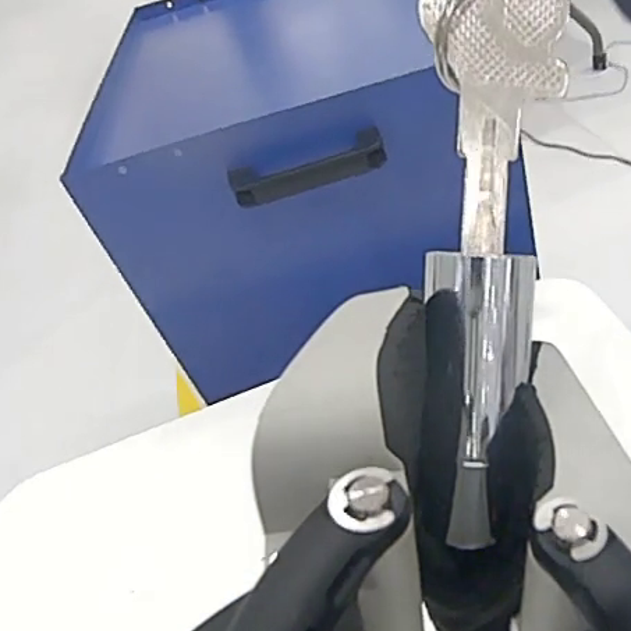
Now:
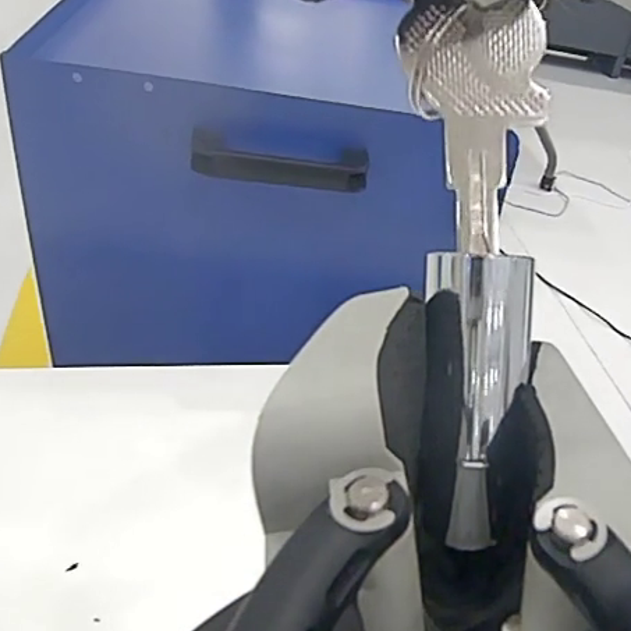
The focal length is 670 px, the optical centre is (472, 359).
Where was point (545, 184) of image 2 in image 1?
[598, 64]
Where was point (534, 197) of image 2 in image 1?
[589, 81]
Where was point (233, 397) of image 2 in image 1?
hidden
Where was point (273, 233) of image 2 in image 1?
[329, 231]
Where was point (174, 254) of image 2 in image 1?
[258, 281]
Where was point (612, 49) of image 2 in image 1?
out of view
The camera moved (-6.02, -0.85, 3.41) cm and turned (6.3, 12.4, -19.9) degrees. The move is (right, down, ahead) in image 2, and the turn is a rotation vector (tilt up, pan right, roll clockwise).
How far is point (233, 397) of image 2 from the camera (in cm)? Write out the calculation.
Match in image 1: hidden, so can't triangulate
Depth by eye ≈ 55.4 cm
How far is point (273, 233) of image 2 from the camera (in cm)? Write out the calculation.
Match in image 1: (329, 231)
Lens distortion: small
Corrected for the turn = (329, 231) rotated by (-6.3, -12.4, 19.9) degrees = (218, 231)
Disparity in x = 218 - 273 = -55 px
Pixels from centre = 218 - 472 = -254 px
Depth = (focal length · move right - pixels from centre · move ahead) / disparity = (670 · (-6.02) - (-254) · 3.41) / (-55) = (-4033.4 - (-866.14)) / (-55) = -3167.26 / (-55) = 57.6 cm
